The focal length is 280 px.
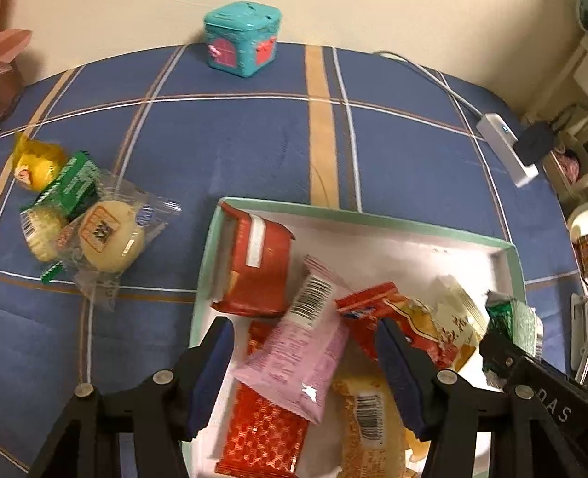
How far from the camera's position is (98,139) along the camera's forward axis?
255 mm

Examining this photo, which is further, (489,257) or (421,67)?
(421,67)

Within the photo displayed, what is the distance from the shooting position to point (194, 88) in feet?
0.983

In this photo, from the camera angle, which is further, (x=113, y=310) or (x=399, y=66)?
(x=399, y=66)

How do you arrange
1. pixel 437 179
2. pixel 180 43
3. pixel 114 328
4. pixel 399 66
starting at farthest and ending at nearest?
pixel 399 66 → pixel 180 43 → pixel 437 179 → pixel 114 328

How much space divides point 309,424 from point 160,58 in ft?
1.588

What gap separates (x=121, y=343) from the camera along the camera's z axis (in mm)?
182

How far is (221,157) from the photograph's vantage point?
259 millimetres

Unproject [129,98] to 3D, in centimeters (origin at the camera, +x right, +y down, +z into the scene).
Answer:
(-21.1, -18.1, 28.6)

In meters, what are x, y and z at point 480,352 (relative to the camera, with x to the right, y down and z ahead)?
(0.120, 0.072, 0.142)

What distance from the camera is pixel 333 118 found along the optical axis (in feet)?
0.974

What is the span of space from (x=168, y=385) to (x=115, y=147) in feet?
0.924

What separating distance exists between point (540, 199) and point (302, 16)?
0.458 metres

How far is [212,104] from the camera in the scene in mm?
288

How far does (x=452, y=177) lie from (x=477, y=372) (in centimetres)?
21.6

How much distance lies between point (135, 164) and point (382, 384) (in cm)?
29.0

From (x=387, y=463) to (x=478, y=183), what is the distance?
1.042ft

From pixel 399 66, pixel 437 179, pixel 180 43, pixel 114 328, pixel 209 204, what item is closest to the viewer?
pixel 114 328

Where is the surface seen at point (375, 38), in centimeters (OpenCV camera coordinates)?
(12.8, -32.7, 36.0)

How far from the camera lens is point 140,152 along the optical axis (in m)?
0.253

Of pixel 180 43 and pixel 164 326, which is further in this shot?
pixel 180 43

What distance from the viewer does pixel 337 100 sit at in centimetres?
31.1

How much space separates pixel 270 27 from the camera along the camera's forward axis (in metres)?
0.272
